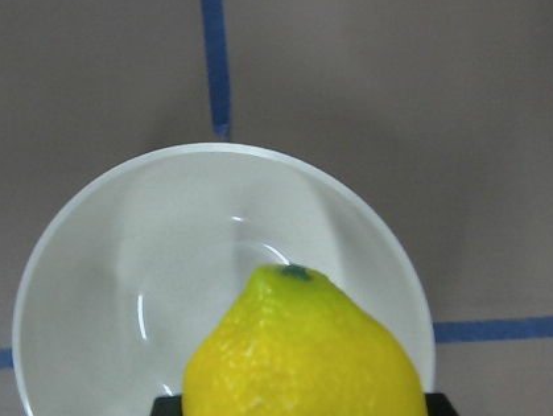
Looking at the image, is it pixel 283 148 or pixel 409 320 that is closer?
pixel 409 320

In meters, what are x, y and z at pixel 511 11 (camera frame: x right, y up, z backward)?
(0.100, 0.084, -0.265)

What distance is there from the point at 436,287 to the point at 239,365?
165mm

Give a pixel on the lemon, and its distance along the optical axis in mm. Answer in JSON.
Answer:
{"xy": [312, 403], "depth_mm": 129}

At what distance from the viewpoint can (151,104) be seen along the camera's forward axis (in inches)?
10.97

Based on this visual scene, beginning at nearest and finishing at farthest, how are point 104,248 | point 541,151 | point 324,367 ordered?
point 324,367, point 104,248, point 541,151

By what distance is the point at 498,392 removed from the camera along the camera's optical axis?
28.4 cm

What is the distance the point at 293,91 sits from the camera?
0.274m

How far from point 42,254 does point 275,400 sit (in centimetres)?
12.3

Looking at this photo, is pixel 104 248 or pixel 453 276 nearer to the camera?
pixel 104 248

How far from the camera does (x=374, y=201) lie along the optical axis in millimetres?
277

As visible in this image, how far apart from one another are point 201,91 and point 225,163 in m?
0.065

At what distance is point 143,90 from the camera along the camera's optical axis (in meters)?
0.278

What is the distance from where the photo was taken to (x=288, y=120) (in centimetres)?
27.6

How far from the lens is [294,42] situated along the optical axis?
272mm

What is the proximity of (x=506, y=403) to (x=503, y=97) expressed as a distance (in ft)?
0.453

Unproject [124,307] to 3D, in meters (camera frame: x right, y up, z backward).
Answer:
(-0.068, -0.044, -0.274)

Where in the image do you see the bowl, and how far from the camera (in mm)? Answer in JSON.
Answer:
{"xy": [119, 284], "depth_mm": 269}

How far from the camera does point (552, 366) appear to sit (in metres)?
0.281
